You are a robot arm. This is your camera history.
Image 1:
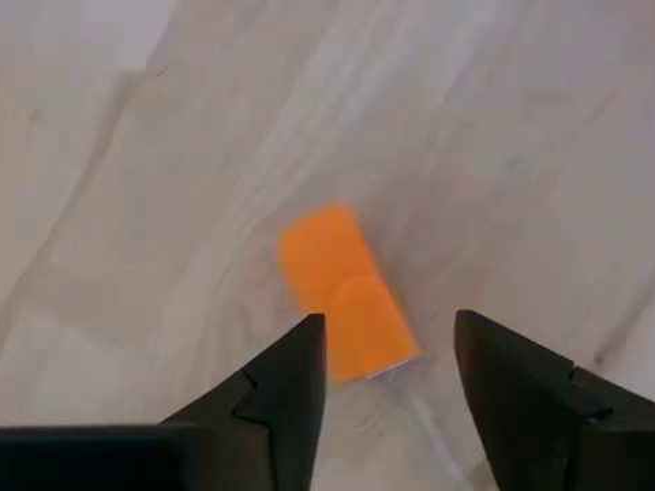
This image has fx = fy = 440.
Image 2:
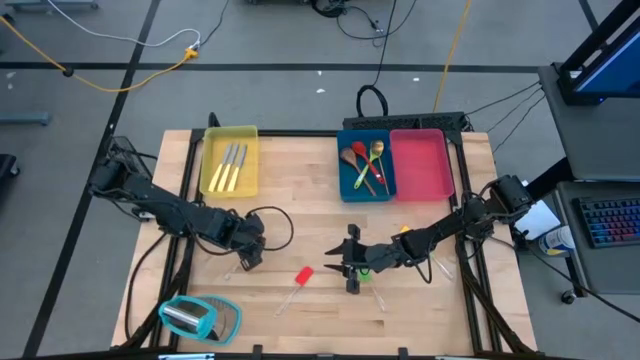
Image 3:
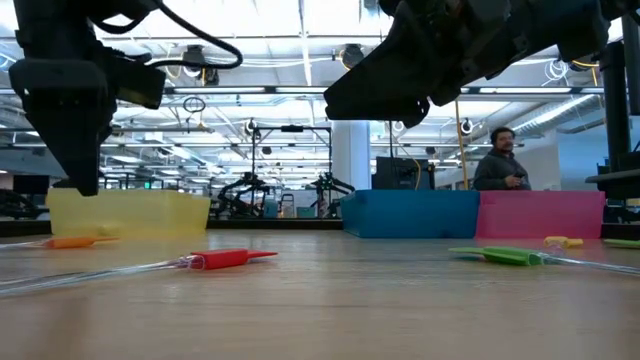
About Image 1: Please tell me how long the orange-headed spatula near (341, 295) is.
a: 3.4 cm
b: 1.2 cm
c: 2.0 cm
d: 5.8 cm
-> d: 5.8 cm
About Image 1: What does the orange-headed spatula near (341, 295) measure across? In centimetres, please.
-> 2.9 cm
